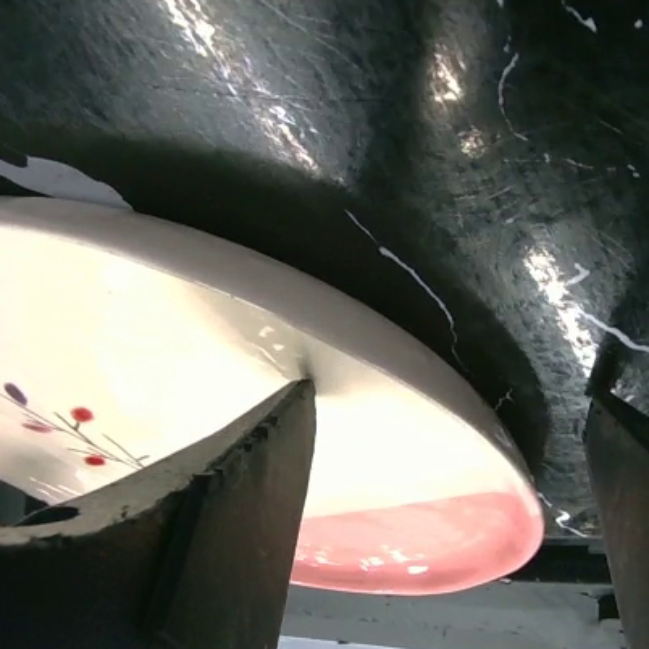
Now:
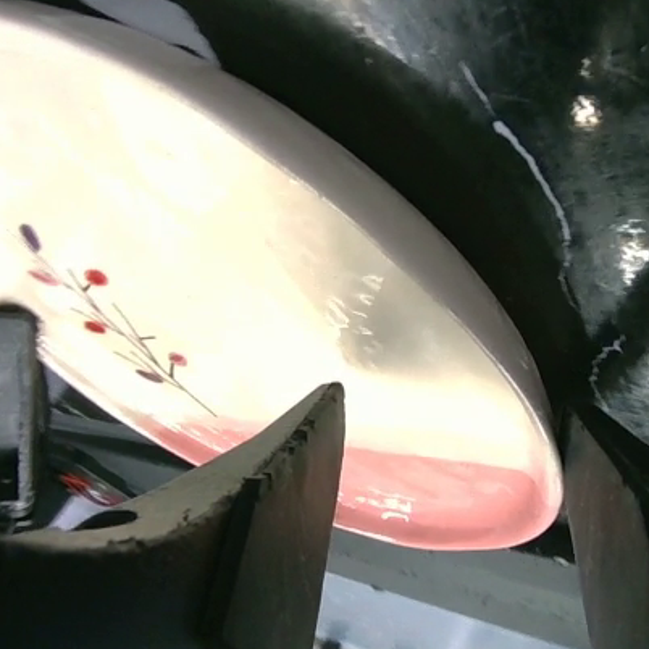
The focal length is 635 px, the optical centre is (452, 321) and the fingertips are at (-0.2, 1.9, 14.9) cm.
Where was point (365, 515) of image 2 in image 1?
[328, 571]
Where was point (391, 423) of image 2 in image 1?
[347, 485]
